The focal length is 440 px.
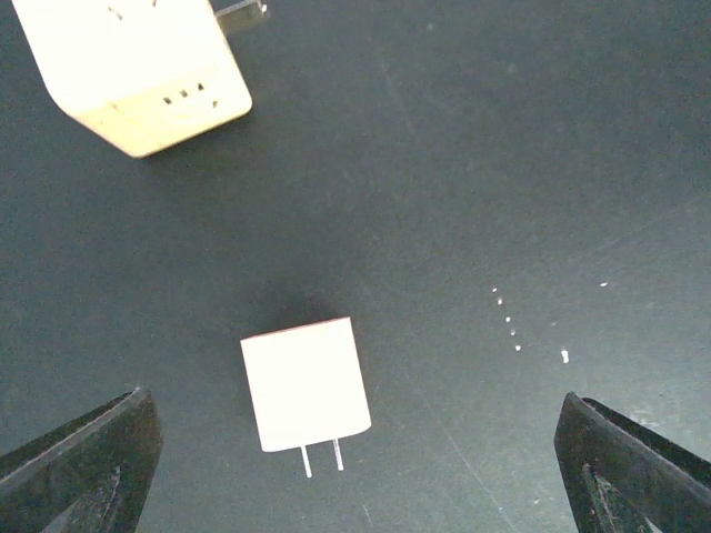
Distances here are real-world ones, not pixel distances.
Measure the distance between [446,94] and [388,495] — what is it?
0.576ft

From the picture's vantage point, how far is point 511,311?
0.615ft

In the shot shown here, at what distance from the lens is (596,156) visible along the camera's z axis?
193 mm

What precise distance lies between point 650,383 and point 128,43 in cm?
23.7

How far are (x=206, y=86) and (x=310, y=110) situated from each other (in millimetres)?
50

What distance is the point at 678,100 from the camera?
7.67 inches

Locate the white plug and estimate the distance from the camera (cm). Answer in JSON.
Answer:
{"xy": [306, 383], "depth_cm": 15.8}

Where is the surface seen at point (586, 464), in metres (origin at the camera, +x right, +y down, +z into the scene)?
(0.044, 0.037, 0.083)

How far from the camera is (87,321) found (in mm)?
187

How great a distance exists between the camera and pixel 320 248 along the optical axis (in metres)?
0.190

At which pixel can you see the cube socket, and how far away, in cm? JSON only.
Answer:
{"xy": [133, 67], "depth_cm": 13.9}

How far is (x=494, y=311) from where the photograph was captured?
187 mm

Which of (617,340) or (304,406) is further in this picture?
(617,340)

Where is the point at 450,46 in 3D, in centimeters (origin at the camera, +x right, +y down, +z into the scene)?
(4.3, -10.2, 19.7)

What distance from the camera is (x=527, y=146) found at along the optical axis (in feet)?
0.634

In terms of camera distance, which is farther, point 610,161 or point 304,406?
point 610,161

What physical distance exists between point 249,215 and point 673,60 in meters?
0.204

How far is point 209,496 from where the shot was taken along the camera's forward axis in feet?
0.596
